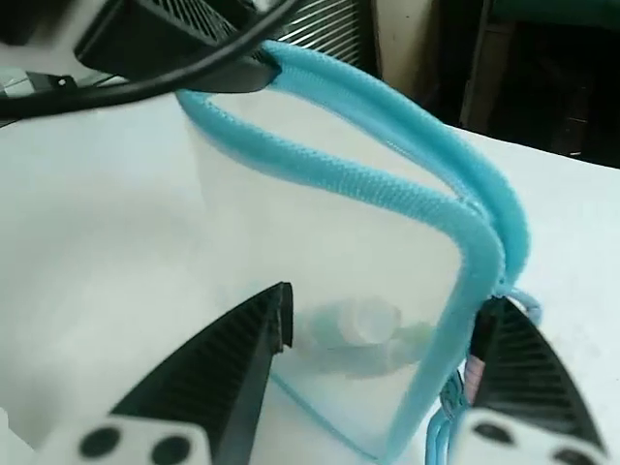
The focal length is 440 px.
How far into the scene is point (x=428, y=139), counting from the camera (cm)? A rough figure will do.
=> 14 cm or so.
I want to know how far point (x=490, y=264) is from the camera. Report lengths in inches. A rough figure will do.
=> It's about 5 in away.
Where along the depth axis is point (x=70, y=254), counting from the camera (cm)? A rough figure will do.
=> 39 cm from the camera.
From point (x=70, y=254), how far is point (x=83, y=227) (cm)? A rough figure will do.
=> It's about 4 cm.
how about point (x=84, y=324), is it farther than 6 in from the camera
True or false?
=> True.
